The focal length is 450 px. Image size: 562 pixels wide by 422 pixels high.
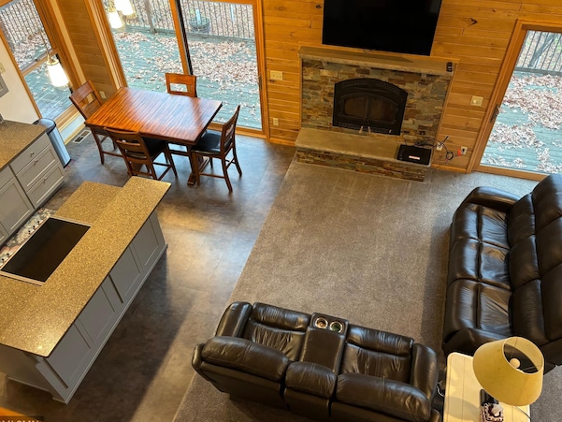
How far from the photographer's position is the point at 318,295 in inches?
174

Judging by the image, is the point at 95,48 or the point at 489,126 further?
the point at 95,48

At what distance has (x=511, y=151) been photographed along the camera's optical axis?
5.70 meters

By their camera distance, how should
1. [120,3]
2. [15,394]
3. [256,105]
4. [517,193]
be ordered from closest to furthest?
[15,394] → [120,3] → [517,193] → [256,105]

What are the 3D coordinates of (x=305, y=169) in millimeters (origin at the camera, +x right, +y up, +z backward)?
(318, 538, -5831)

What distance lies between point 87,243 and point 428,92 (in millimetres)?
3944

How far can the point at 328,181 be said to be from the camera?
5.64 metres

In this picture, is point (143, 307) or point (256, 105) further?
point (256, 105)

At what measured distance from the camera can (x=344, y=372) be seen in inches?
130

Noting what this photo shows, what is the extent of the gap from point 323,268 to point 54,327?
2.52 m

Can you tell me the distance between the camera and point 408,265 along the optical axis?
15.3 ft

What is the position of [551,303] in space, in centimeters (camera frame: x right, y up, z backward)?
(202, -69, -333)

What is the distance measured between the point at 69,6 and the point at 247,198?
3520 millimetres

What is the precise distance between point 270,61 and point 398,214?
2.45m

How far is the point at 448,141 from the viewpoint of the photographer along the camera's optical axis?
5526 millimetres

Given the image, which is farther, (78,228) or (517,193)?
(517,193)

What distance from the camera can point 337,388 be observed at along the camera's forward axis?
2.90 meters

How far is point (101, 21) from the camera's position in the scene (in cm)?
600

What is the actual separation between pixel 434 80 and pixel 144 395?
171 inches

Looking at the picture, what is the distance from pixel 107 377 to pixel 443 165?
4.56 metres

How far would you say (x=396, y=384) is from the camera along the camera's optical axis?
9.43ft

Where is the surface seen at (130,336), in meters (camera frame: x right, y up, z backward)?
(-1.41, -1.18, -4.20)

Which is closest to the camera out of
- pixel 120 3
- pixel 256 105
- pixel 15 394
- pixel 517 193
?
pixel 15 394
